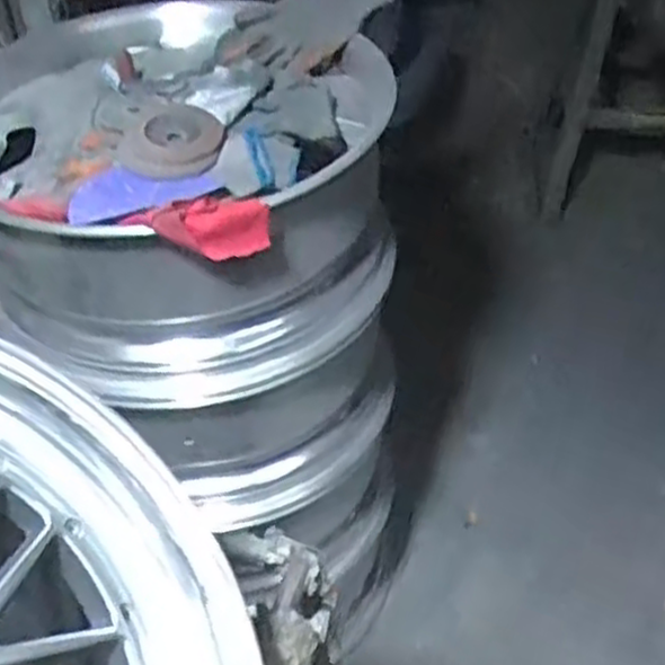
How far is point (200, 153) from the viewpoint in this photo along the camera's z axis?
84.6cm

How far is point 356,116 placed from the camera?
3.098 ft

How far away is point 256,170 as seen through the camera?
32.55 inches

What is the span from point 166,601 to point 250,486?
1.681 feet

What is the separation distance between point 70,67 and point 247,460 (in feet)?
1.681

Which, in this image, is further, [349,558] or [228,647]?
[349,558]

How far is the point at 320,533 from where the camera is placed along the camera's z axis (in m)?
1.308

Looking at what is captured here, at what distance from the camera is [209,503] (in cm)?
107.3

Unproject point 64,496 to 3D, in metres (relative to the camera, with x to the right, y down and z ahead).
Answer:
(-0.177, 0.108, 0.576)

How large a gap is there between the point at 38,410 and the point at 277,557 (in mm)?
221

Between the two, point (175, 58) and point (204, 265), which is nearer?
point (204, 265)

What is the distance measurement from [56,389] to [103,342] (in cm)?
35.5

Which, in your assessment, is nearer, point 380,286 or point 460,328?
point 380,286

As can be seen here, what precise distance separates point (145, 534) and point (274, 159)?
1.394ft

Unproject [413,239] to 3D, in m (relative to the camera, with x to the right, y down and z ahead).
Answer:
(0.201, -0.232, 2.188)

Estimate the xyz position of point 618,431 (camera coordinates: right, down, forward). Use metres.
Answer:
(0.544, 0.188, 1.670)

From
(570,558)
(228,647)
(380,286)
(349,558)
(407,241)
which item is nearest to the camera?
(228,647)

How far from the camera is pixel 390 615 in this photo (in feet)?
4.644

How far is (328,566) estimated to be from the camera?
1.318 m

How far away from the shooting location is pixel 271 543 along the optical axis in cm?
67.7

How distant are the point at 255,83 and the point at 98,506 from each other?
1.720 feet

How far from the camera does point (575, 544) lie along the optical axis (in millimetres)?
1476

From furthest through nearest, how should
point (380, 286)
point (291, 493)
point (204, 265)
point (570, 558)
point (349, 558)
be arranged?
point (570, 558) > point (349, 558) > point (291, 493) > point (380, 286) > point (204, 265)
